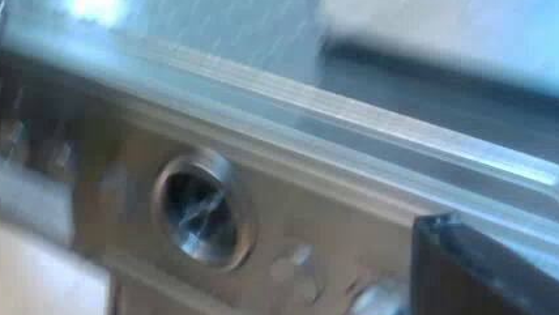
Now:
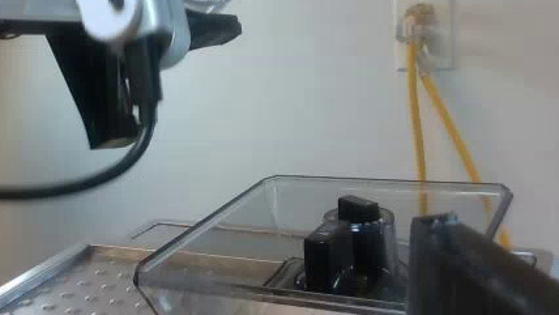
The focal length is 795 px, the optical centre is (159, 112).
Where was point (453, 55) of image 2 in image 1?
out of view
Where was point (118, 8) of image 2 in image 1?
out of view
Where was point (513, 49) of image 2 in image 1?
out of view
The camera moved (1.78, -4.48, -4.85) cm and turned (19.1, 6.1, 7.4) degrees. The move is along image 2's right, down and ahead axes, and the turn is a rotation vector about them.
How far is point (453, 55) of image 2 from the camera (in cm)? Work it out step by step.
In image 1: out of view, so can't triangulate
Depth by eye ≈ 110.4 cm
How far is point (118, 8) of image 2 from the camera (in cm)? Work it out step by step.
In image 1: out of view, so can't triangulate
Depth by eye ≈ 27.2 cm
